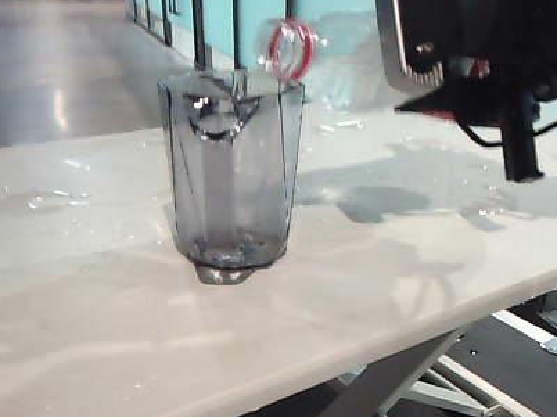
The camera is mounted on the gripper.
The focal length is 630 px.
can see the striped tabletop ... no
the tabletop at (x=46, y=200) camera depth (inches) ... 19
